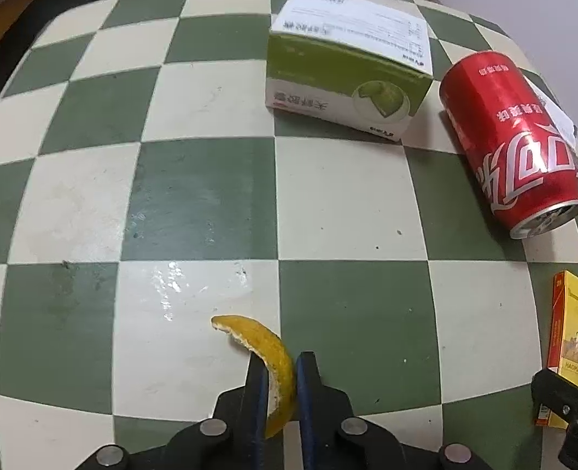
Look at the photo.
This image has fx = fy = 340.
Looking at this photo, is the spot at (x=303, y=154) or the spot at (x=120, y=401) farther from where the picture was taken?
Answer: The spot at (x=303, y=154)
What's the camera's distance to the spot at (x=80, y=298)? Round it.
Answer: Approximately 6 in
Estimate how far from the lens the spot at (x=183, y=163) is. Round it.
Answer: Approximately 7 in
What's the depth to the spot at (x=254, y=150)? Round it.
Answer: Approximately 7 in
